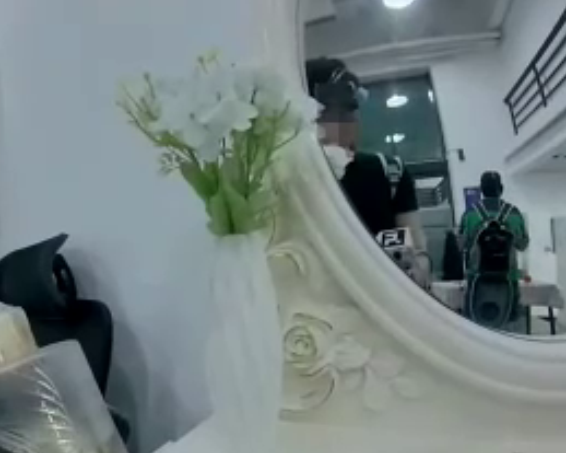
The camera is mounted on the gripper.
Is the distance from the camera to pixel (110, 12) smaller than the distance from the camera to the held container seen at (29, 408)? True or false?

False

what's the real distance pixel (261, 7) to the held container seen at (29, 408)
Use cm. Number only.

43.3

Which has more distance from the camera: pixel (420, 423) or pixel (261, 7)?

pixel (261, 7)

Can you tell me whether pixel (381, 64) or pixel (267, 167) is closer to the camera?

pixel (267, 167)

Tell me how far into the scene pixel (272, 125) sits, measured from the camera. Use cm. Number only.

29.2

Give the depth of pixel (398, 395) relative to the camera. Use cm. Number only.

31.2

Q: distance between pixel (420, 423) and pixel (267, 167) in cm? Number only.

29.0

